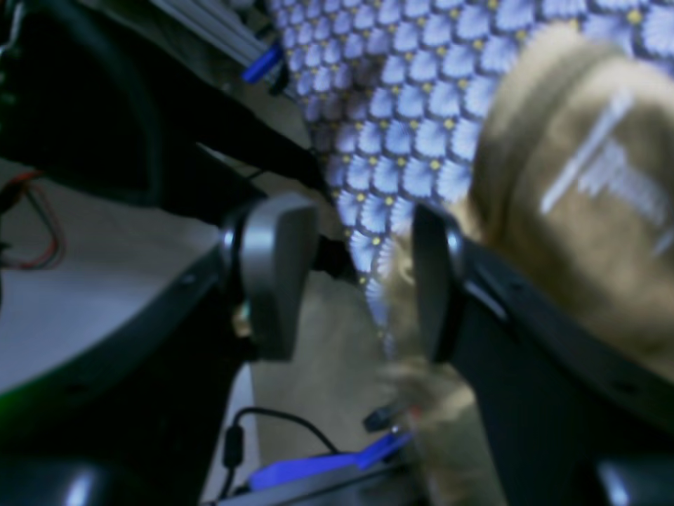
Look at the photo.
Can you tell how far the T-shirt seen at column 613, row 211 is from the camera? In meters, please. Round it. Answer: 0.16 meters
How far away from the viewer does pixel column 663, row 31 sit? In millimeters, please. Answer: 176 millimeters
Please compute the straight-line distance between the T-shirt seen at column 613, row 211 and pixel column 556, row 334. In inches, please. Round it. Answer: 5 inches
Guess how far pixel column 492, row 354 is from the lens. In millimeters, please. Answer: 81 millimeters
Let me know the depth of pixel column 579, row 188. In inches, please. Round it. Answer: 6 inches
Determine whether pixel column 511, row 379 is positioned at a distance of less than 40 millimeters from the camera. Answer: no
